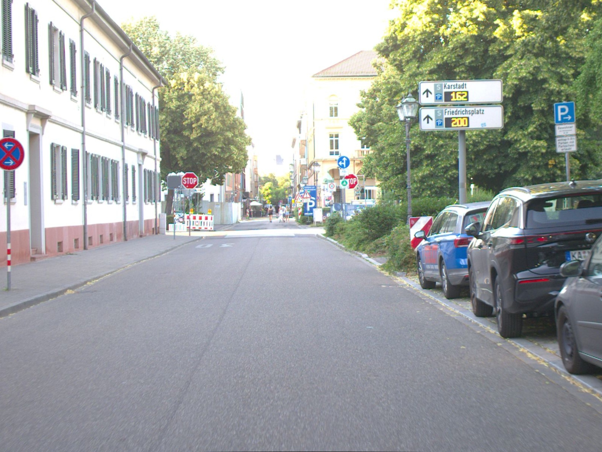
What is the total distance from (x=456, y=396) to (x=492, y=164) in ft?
158

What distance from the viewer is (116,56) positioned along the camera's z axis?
162ft

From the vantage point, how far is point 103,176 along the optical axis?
45.6 meters

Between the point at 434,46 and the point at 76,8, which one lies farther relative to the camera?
the point at 434,46

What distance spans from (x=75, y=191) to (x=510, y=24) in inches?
1028

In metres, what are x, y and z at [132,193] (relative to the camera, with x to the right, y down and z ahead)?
(-7.08, -1.33, 54.05)

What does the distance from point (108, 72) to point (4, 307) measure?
2885 centimetres

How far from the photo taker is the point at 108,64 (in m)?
46.6

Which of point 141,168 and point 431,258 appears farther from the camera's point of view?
point 141,168

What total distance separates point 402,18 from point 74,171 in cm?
2659

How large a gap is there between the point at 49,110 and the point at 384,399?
26.6 meters

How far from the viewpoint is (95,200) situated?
43.4 metres

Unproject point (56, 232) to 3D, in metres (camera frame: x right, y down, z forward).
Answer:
(-6.84, 0.19, 36.08)

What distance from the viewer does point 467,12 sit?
2276 inches

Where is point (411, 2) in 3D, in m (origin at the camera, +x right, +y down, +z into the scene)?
(5.51, -11.05, 64.04)

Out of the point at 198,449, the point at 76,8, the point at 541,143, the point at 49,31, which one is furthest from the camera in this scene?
the point at 541,143

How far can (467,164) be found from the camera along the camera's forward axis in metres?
58.2

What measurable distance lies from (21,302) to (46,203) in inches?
657

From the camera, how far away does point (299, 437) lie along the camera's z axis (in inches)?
327

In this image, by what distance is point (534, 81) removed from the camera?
184 feet

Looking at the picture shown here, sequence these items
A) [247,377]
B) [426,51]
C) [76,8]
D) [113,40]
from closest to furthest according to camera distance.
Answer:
1. [247,377]
2. [76,8]
3. [113,40]
4. [426,51]

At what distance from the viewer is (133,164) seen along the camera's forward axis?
54455mm

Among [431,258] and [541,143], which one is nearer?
[431,258]
